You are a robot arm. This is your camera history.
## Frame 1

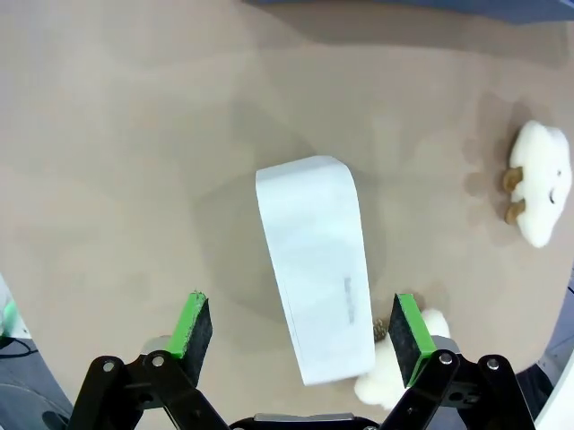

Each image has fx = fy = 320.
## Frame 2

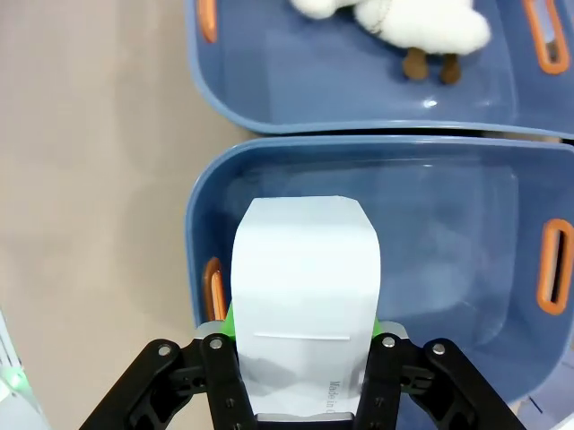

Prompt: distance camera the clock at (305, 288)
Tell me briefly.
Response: Roughly 9.2 cm.

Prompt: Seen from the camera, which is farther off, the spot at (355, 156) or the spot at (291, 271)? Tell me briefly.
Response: That's the spot at (355, 156).

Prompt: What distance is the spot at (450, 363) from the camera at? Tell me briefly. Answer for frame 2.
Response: Close to 8.8 cm.

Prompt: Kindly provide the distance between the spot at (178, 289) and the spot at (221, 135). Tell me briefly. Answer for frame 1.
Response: Approximately 11.3 cm.

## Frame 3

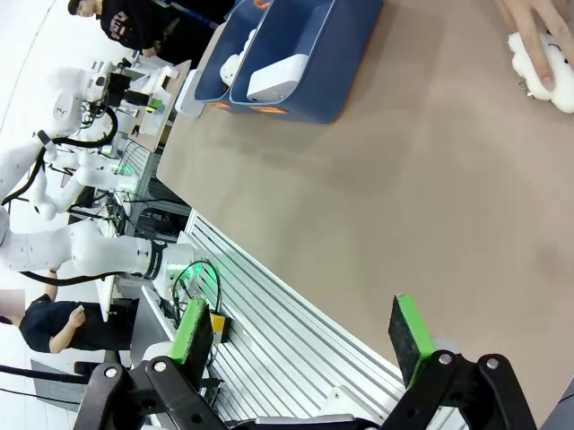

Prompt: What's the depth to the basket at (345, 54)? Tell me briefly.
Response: Close to 41.6 cm.

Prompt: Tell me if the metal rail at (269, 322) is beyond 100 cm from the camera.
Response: no

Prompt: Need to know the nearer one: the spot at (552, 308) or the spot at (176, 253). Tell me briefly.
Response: The spot at (552, 308) sits closer.

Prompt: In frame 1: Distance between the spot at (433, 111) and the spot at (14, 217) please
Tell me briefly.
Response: 32.5 cm

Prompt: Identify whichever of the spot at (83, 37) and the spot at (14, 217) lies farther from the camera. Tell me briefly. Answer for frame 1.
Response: The spot at (14, 217) is deeper.

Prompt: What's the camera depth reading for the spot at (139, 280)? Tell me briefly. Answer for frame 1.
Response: Approximately 21.8 cm.

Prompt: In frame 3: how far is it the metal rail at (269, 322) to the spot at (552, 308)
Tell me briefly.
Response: The distance is about 58.1 cm.

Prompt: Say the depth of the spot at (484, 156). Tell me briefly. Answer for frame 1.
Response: Somewhere near 20.9 cm.

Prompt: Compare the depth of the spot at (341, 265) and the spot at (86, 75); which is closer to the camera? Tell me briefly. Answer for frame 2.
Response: That's the spot at (341, 265).

